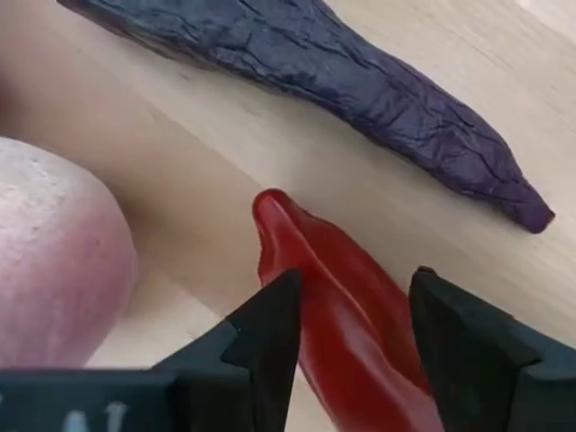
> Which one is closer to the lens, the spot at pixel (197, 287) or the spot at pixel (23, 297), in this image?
spot at pixel (23, 297)
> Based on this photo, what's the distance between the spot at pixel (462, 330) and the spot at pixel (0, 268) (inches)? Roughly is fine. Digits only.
4
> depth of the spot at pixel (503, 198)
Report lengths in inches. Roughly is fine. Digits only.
4
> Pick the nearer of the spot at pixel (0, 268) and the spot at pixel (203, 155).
spot at pixel (0, 268)
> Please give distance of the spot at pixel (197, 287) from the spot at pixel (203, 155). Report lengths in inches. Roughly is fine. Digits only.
2
